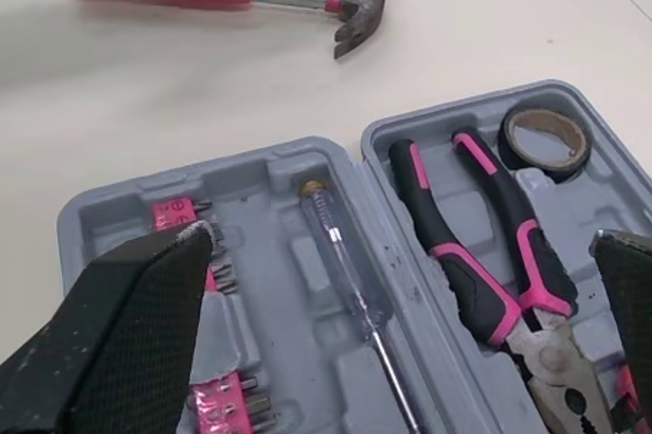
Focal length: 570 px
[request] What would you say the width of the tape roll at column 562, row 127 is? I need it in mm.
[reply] 43 millimetres
